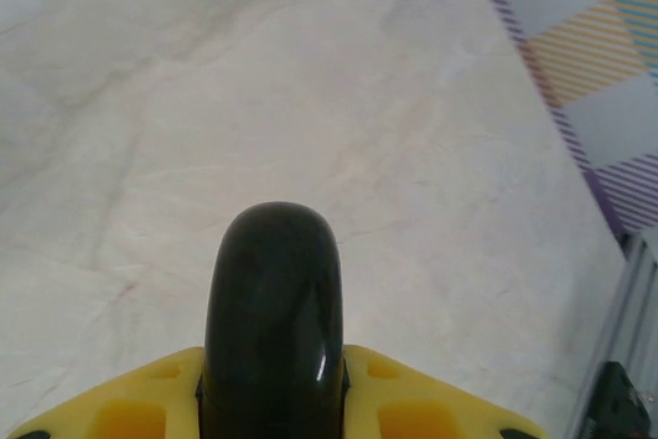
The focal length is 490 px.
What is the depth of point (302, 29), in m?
0.315
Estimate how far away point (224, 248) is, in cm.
7.3
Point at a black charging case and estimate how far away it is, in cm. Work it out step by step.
Location: (274, 304)
Edge pixels: (205, 345), (342, 345)
Size in the image = 342 − 205 = 137 px
Physical size ≈ 1.9 cm
Depth = focal length × physical size ÷ size in the image = 490 × 1.9 ÷ 137 = 6.8 cm
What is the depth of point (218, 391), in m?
0.062
